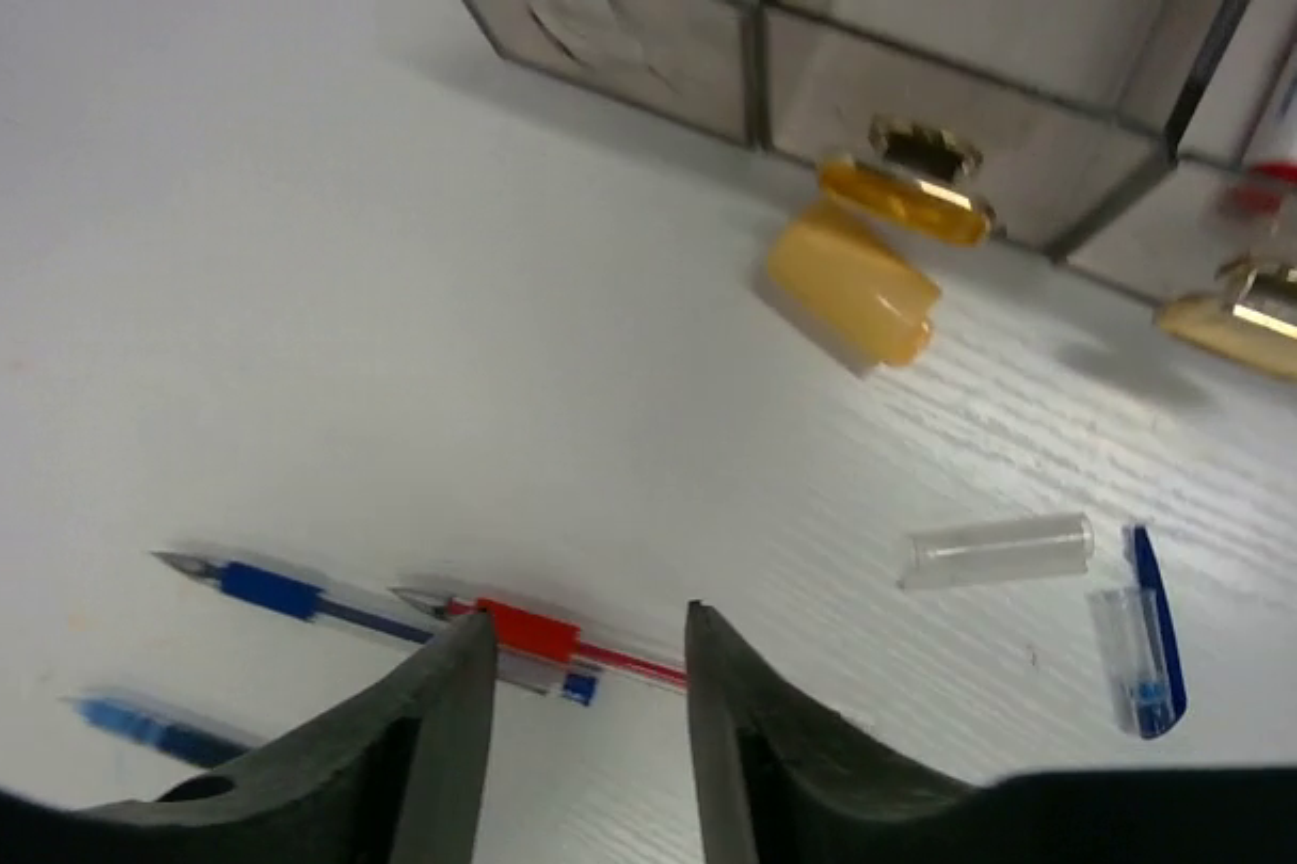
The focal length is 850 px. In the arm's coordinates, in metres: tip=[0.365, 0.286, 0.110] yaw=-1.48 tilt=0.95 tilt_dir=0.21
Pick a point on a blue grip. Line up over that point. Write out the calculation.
Blue grip: pixel (276, 592)
Spot straight below the gripper: (649, 608)
Offset right in the picture ~ -0.105 m
Offset up in the picture ~ 0.005 m
Picture right, in the arm's axes = (cos(yaw), sin(yaw)) = (cos(-1.48), sin(-1.48)) = (0.091, -0.996)
Picture up, in the arm's axes = (-sin(yaw), cos(yaw)) = (0.996, 0.091)
Move = offset right * picture right + offset up * picture up = -0.105 * (0.091, -0.996) + 0.005 * (0.996, 0.091) = (-0.005, 0.105) m
New position = tip + move = (0.365, 0.286) + (-0.005, 0.105) = (0.360, 0.391) m
Distance to move = sqrt((-0.005)**2 + 0.105**2) = 0.105 m
Lined up to begin with (within 0.02 m)? 0.105 >= 0.02, so no
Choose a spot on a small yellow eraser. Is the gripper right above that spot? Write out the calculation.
Small yellow eraser: pixel (830, 261)
Spot straight below the gripper: (649, 608)
Offset right in the picture ~ 0.049 m
Offset up in the picture ~ 0.084 m
Picture right, in the arm's axes = (cos(yaw), sin(yaw)) = (cos(-1.48), sin(-1.48)) = (0.091, -0.996)
Picture up, in the arm's axes = (-sin(yaw), cos(yaw)) = (0.996, 0.091)
Move = offset right * picture right + offset up * picture up = 0.049 * (0.091, -0.996) + 0.084 * (0.996, 0.091) = (0.088, -0.041) m
New position = tip + move = (0.365, 0.286) + (0.088, -0.041) = (0.453, 0.245) m
Distance to move = sqrt(0.088**2 + (-0.041)**2) = 0.097 m
Lined up (within 0.02 m)? 0.097 >= 0.02, so no
